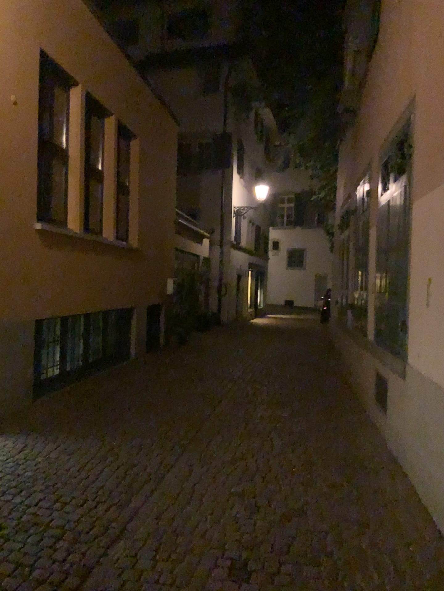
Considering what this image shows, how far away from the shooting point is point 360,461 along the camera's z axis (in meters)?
4.14

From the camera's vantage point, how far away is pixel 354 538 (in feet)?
9.70

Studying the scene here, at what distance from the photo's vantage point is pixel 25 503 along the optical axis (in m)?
3.30

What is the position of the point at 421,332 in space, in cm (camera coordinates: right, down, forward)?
(150, 33, 370)

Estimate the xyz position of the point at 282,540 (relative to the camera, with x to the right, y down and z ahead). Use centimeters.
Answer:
(36, 150, 293)

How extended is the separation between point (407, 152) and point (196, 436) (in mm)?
3238

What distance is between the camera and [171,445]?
15.0 feet

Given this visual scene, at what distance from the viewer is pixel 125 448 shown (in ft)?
14.6

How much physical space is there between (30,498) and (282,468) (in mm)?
1920

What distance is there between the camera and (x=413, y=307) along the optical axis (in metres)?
3.91

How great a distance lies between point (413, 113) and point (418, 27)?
0.63 metres

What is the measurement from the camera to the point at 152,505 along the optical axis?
3.37m

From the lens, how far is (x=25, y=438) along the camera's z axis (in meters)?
4.43

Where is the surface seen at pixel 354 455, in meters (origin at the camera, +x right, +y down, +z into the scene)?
(1.16, 1.45, 4.30)

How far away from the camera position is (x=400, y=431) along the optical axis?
13.4ft

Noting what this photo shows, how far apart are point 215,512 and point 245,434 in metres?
1.66

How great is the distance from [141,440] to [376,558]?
251cm
